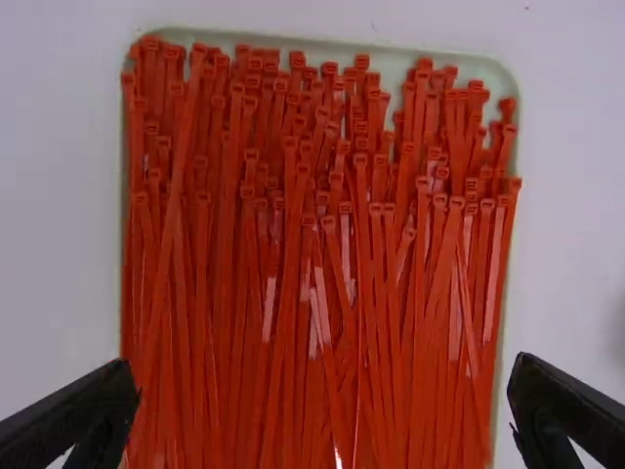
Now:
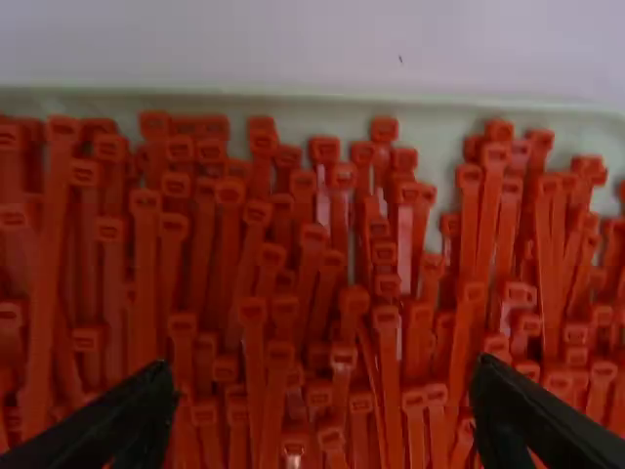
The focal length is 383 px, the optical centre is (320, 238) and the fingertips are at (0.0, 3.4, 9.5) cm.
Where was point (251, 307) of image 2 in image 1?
[289, 142]
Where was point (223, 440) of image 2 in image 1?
[270, 217]
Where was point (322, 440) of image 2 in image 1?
[323, 222]
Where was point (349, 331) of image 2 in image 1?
[339, 164]
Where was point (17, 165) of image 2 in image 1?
[175, 65]
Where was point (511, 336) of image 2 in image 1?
[433, 182]
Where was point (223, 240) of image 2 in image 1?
[275, 112]
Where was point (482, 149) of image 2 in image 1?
[415, 74]
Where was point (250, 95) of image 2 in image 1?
[292, 39]
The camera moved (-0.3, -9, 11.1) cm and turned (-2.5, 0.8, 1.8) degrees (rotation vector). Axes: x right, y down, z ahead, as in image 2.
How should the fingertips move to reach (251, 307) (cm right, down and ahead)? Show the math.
Match in image 1: (289, 142)
Lens distortion: small
Without the rotation = (289, 142) rotated by (2.5, -0.8, -1.8) degrees = (280, 125)
Parallax in y = 125 − 307 = -182 px
Pixels from centre = 125 − 238 = -113 px
Depth = (focal length × move down − pixels from centre × move ahead) / parallax = (383 × (-9) − (-113) × 11.1) / (-182) = (-3447 − (-1254.3)) / (-182) = -2192.7 / (-182) = 12.0 cm
Right of the camera = (x − centre x) × depth / focal length = (251 − 320) × 12.0 / 383 = -2.2 cm
Down from the camera = (y − centre y) × depth / focal length = (307 − 238) × 12.0 / 383 = 2.2 cm
From the fingertips = (right, down, depth) − fingertips = (-2.2, 2.2, 12.0) − (0.0, 3.4, 9.5) = (-2.2, -1.2, 2.5) cm
Between the fingers? no
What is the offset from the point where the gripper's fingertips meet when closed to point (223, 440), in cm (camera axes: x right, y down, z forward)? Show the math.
Match in image 1: (270, 217)
Lens distortion: small
Without the rotation = (270, 217) rotated by (2.5, -0.8, -1.8) degrees = (263, 202)
Parallax in y = 202 − 440 = -238 px
Pixels from centre = 202 − 238 = -36 px
Depth = (focal length × move down − pixels from centre × move ahead) / parallax = (383 × (-9) − (-36) × 11.1) / (-238) = (-3447 − (-399.6)) / (-238) = -3047.4 / (-238) = 12.8 cm
Right of the camera = (x − centre x) × depth / focal length = (223 − 320) × 12.8 / 383 = -3.2 cm
Down from the camera = (y − centre y) × depth / focal length = (440 − 238) × 12.8 / 383 = 6.8 cm
From the fingertips = (right, down, depth) − fingertips = (-3.2, 6.8, 12.8) − (0.0, 3.4, 9.5) = (-3.2, 3.4, 3.3) cm
Between the fingers? no
